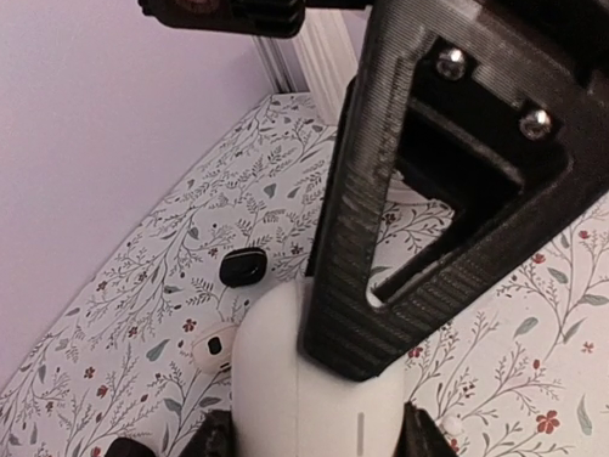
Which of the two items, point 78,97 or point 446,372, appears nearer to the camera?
point 446,372

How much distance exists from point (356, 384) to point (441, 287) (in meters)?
0.03

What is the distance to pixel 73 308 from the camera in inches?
20.38

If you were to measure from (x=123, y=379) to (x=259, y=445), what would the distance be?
385 millimetres

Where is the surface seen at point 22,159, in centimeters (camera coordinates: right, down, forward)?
(-36.8, -8.7, 45.0)

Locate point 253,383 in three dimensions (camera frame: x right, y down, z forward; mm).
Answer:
(-11, 32, 82)

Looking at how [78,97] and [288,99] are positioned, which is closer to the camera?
[78,97]

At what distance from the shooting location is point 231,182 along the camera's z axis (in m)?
0.60

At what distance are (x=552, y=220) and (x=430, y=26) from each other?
0.05 m

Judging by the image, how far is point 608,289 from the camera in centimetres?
28.4

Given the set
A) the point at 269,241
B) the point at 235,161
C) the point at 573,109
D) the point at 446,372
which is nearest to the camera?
the point at 573,109

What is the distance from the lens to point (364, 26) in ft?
2.11

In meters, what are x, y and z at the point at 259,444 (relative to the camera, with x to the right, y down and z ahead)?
(-0.010, 0.046, 0.080)

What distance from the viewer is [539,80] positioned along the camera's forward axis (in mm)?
71

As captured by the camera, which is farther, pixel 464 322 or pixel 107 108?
pixel 107 108

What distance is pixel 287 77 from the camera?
2.644 feet

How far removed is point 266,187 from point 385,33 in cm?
49.2

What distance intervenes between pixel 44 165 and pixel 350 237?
0.54 metres

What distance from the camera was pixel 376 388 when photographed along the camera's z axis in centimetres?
8.1

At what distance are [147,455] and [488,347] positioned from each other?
0.30 m

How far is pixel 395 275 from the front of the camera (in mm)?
86

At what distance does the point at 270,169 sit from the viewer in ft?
1.95

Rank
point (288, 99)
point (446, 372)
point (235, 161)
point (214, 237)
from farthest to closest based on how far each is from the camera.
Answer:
point (288, 99)
point (235, 161)
point (214, 237)
point (446, 372)
